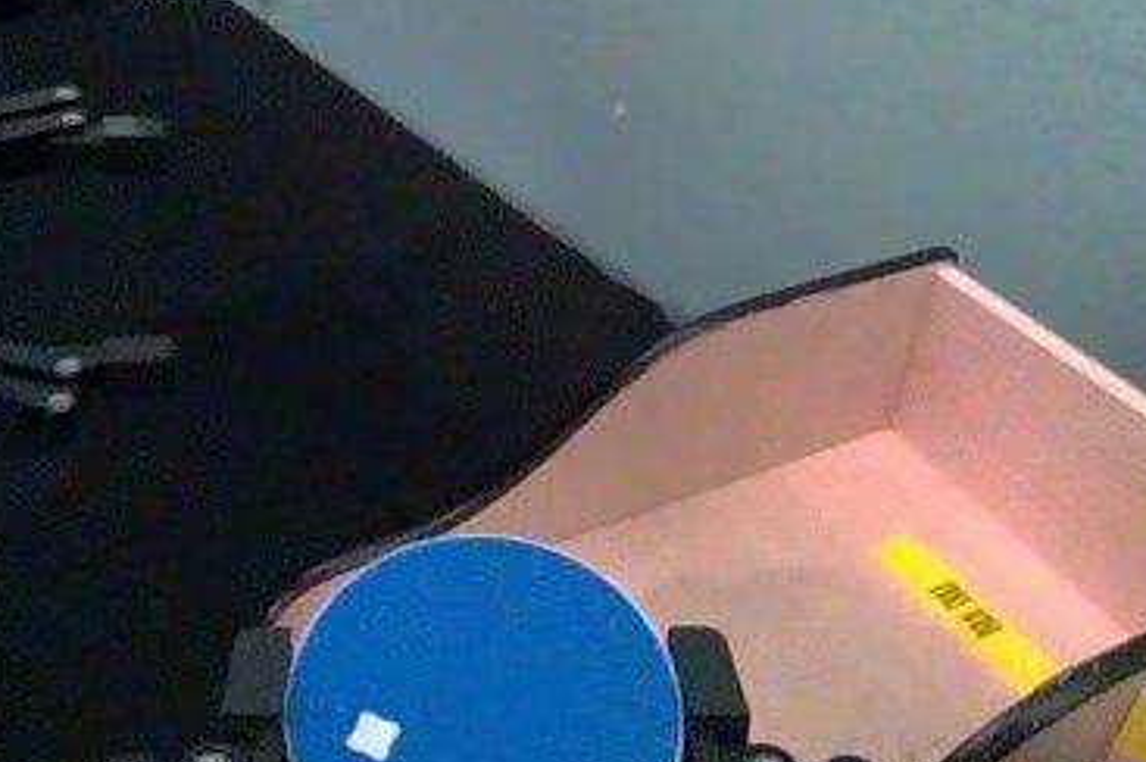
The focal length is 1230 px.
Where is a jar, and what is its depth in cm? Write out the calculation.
Location: (485, 716)
Opposite edges: (285, 722), (682, 722)
Size in the image = 682 - 285 = 397 px
Physical size ≈ 4.6 cm
Distance from the camera = focal length * physical size / size in the image = 1230 * 4.6 / 397 = 14.3 cm
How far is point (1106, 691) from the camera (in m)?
0.211
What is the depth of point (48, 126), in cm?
35.5
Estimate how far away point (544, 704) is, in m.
0.143
